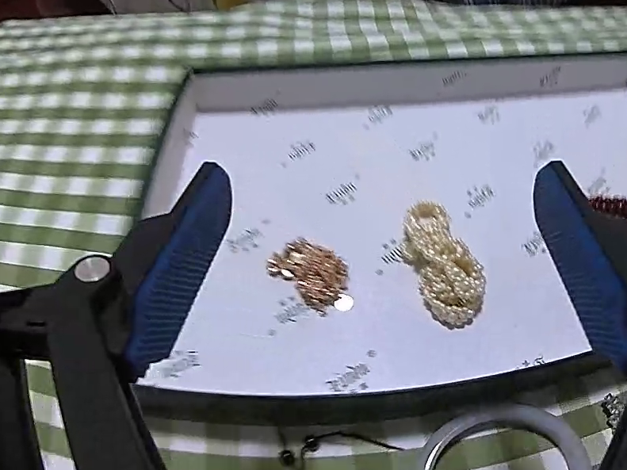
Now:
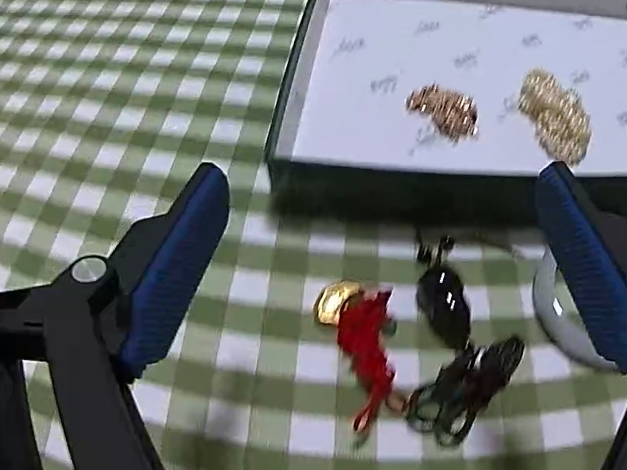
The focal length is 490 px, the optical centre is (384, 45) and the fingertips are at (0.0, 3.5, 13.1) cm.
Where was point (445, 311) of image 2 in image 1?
out of view
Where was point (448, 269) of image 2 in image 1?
out of view
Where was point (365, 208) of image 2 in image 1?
[224, 410]
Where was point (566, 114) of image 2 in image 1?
[450, 273]
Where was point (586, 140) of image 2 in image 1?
[476, 302]
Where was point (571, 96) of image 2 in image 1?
[457, 247]
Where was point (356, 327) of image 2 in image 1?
out of view
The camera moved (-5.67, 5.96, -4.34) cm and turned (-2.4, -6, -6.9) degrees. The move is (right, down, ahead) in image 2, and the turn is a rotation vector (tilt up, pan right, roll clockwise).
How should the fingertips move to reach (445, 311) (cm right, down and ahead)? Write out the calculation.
In image 1: out of view, so can't triangulate
Depth ~ 15.7 cm
Right of the camera ~ 2.2 cm
Down from the camera ~ 9.6 cm
Offset = (right, down, depth) - fingertips = (2.2, 9.6, 15.7) - (0.0, 3.5, 13.1) = (2.2, 6.1, 2.6) cm
Between the fingers? no
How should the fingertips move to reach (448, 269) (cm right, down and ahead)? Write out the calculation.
In image 1: out of view, so can't triangulate
Depth ~ 17.0 cm
Right of the camera ~ 2.4 cm
Down from the camera ~ 8.4 cm
Offset = (right, down, depth) - fingertips = (2.4, 8.4, 17.0) - (0.0, 3.5, 13.1) = (2.4, 4.9, 3.9) cm
Between the fingers? no
